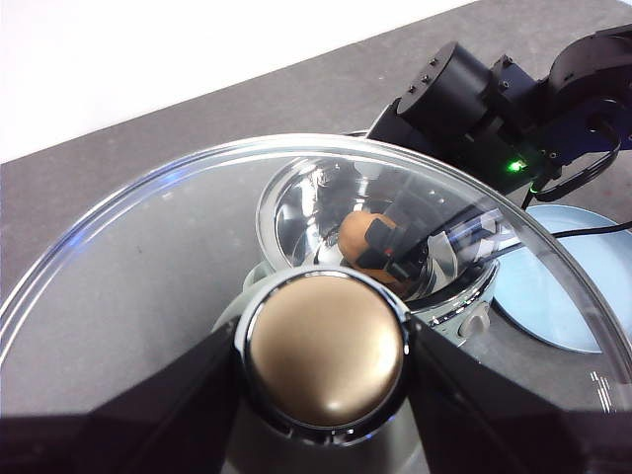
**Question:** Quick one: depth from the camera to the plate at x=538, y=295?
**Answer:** It's roughly 52.0 centimeters from the lens.

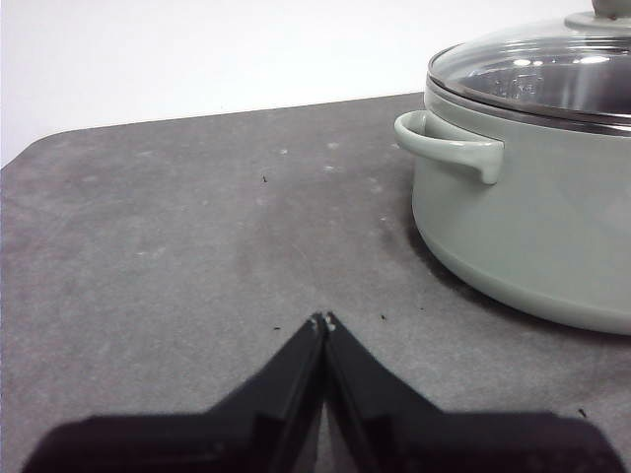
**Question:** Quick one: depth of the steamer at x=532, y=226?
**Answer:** It's roughly 24.8 centimeters from the lens.

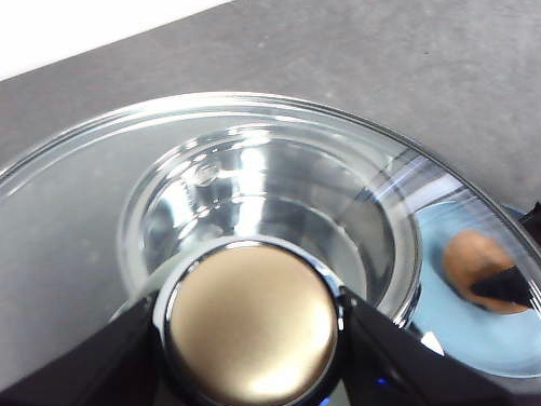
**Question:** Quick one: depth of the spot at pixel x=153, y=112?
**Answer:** It's roughly 18.0 centimeters from the lens.

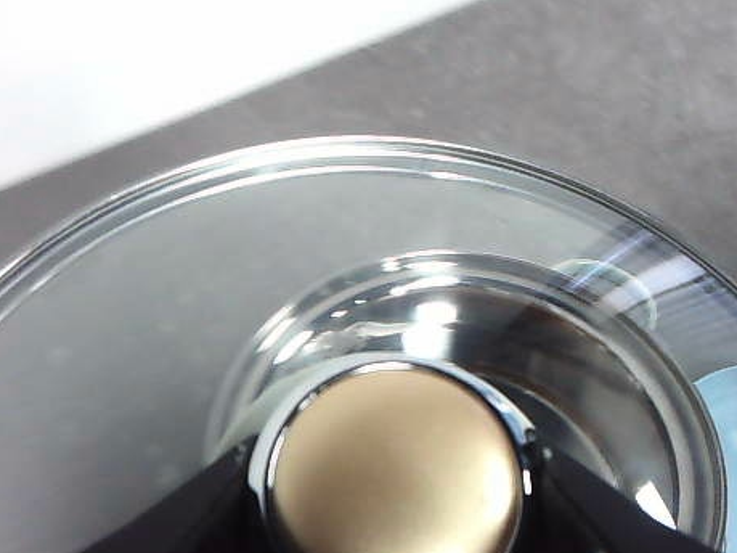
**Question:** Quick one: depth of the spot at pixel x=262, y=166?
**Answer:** It's roughly 18.4 centimeters from the lens.

